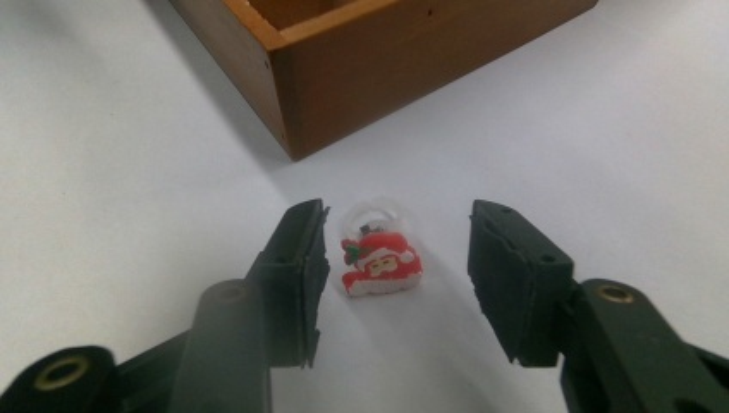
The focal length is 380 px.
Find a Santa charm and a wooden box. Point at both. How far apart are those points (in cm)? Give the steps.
Santa charm: pixel (384, 258), depth: about 10.8 cm
Wooden box: pixel (327, 62), depth: about 11.8 cm
Gap across the image: about 6.3 cm
Depth gap = 11.8 - 10.8 = 1.0 cm
Total distance = sqrt(gap across the image^2 + depth gap^2) = sqrt(6.3^2 + 1.0^2) = 6.4 cm
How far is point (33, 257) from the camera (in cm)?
12.5
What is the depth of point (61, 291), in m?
0.119
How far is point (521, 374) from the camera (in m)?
0.107
